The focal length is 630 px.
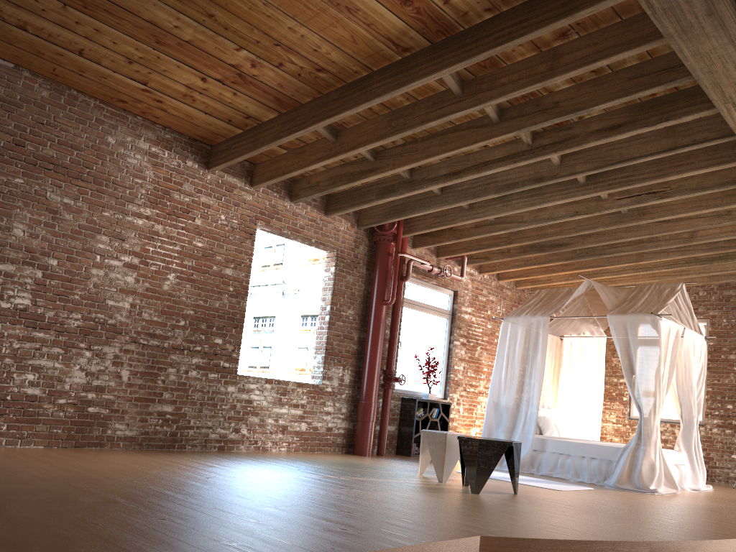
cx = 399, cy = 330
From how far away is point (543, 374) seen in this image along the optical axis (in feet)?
27.8

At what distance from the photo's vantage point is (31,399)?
5.76 m

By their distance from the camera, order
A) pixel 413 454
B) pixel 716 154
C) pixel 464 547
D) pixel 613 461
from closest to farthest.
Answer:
pixel 464 547
pixel 716 154
pixel 613 461
pixel 413 454

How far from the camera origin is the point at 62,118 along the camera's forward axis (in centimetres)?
595

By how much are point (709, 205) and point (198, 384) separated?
6170mm

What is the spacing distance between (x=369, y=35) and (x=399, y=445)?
593 cm

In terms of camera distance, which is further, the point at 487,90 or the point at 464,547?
the point at 487,90

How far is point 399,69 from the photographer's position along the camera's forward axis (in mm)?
5182

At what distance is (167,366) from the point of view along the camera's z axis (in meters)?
6.72

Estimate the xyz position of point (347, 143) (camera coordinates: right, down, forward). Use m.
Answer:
(-0.54, -1.90, 6.43)

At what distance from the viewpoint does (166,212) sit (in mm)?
6719

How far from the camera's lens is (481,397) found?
35.9 ft

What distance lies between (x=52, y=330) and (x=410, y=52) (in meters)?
4.06

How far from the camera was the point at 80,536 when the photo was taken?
109 inches

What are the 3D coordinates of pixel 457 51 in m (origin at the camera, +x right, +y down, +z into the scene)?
(0.43, -2.11, 4.78)

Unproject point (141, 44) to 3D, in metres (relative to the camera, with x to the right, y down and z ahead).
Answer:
(-2.14, -2.36, 5.22)

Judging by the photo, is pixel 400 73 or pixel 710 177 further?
pixel 710 177

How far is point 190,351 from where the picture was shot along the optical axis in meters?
6.92

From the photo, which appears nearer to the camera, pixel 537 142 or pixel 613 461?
pixel 537 142

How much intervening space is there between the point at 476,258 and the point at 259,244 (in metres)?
20.0

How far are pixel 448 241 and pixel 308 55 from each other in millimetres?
4327

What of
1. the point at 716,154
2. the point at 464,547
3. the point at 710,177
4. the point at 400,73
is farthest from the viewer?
the point at 710,177

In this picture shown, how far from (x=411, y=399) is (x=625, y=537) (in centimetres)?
531
